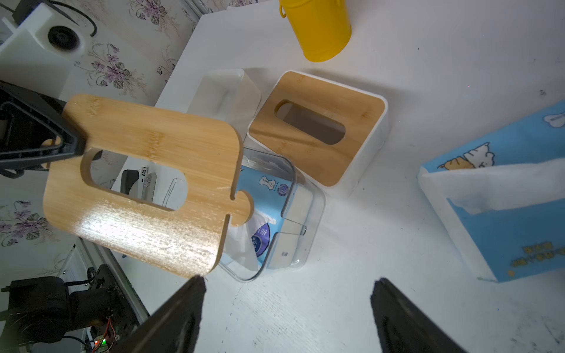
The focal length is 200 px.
From the wrist camera, does the blue tissue paper pack @ column 269, row 195 show up left or right of the gripper?
left

How far must you still advance to be level with the blue tissue paper pack @ column 269, row 195, in centimeters?
14

